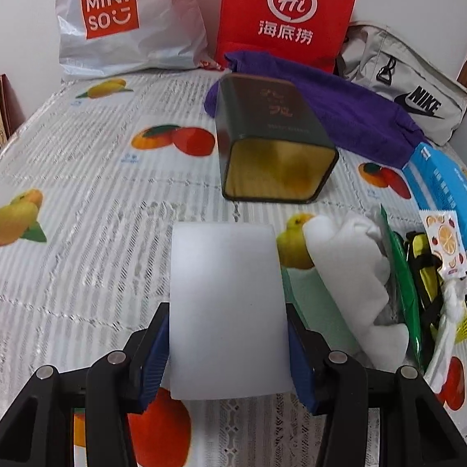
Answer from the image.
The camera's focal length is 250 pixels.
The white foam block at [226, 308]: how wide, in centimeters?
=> Approx. 4.8 cm
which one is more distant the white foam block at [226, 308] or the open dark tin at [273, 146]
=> The open dark tin
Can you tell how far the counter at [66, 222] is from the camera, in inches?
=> Approx. 6.5 in
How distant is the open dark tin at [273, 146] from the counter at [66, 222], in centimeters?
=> Approx. 16.2 cm
